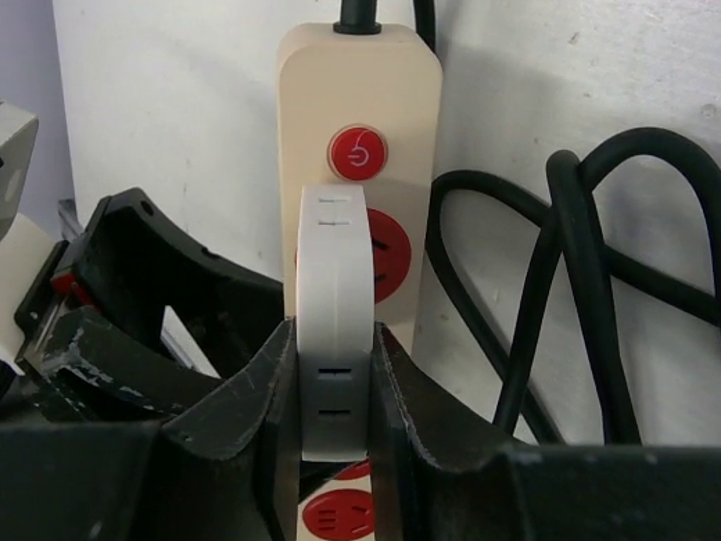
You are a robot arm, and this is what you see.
Query: Locate a flat white plastic plug and estimate the distance from the camera (m). If it isn't there, say "missing".
Result: (339, 273), 0.121 meters
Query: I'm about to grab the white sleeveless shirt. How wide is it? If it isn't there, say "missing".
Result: missing
